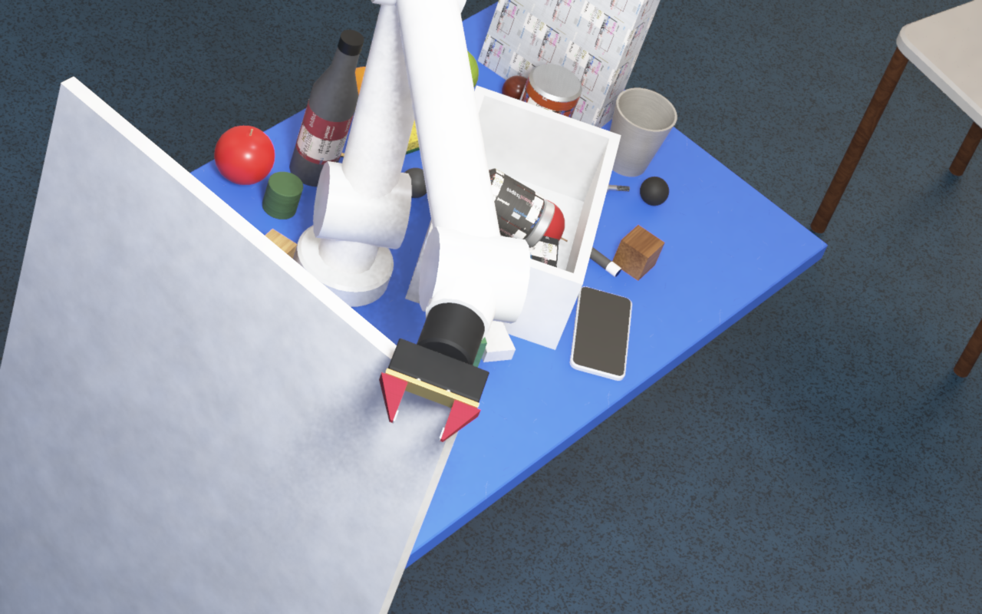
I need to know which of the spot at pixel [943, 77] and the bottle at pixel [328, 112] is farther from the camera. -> That would be the spot at pixel [943, 77].
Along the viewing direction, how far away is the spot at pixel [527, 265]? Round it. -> The camera is 3.0m from the spot at pixel [527, 265].
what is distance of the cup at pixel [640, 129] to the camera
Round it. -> Around 3.7m.
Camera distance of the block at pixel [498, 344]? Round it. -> Around 3.5m.
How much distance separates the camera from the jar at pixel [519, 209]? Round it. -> It's 3.5m away.
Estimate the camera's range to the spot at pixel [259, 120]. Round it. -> It's roughly 4.8m from the lens.
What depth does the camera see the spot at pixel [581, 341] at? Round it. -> 3.5m or so.
